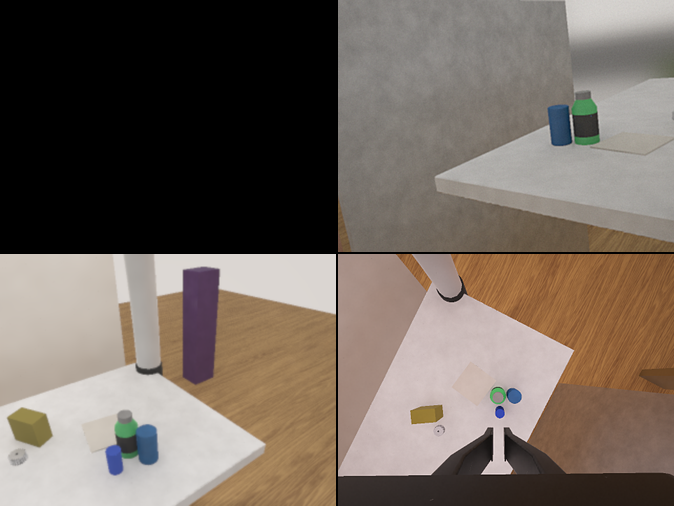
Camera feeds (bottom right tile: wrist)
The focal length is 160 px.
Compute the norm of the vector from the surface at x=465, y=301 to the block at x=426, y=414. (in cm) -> 38.4 cm
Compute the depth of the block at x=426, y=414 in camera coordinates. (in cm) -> 45.9 cm
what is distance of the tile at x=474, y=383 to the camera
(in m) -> 0.527 m
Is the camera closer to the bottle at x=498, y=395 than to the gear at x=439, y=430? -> Yes
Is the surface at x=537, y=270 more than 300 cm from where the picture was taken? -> No
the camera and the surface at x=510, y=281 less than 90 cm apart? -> No
